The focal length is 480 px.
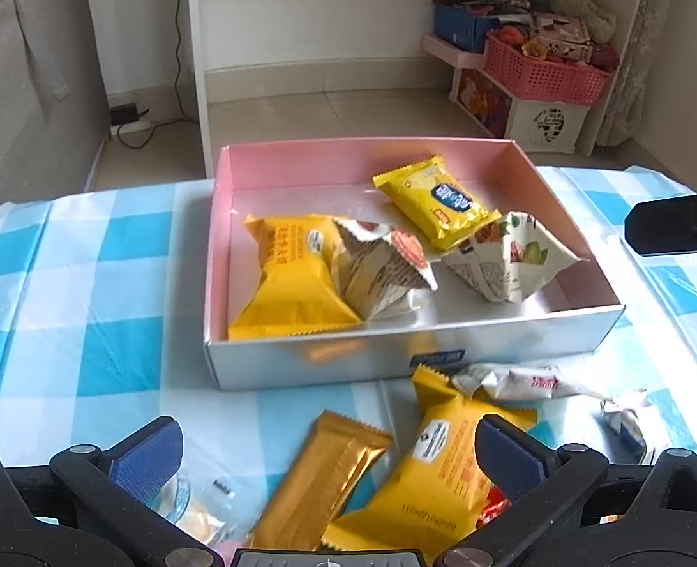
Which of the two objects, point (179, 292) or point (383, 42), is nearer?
point (179, 292)

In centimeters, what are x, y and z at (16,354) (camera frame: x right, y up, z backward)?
(-22.2, -4.5, -26.2)

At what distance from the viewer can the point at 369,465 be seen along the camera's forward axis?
9.40 inches

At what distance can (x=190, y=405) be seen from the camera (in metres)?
0.257

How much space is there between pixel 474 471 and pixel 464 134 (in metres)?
1.117

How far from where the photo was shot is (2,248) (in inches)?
12.89

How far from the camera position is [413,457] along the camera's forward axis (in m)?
0.204

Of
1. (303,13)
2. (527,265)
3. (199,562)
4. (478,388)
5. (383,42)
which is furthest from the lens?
(383,42)

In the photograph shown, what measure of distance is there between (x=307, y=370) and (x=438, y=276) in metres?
0.126

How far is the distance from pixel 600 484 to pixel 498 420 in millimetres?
46

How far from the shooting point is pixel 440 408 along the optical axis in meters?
0.227

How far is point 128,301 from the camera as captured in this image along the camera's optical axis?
0.991 ft

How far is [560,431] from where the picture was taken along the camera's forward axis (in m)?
0.256

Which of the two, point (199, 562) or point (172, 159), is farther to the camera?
point (172, 159)

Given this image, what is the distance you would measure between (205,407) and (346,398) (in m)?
0.082

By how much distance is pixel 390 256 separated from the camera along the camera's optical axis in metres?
0.269

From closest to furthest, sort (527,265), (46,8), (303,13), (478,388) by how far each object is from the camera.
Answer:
(478,388) → (527,265) → (46,8) → (303,13)

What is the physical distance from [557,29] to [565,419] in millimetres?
995

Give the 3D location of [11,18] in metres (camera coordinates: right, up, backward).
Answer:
(-0.446, 0.367, -0.449)

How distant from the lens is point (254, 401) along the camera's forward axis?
0.264m

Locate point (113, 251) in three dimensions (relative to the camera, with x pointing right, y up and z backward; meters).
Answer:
(-0.179, 0.026, -0.333)

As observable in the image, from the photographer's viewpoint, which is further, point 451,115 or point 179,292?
point 451,115

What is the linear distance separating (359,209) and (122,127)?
94.4cm
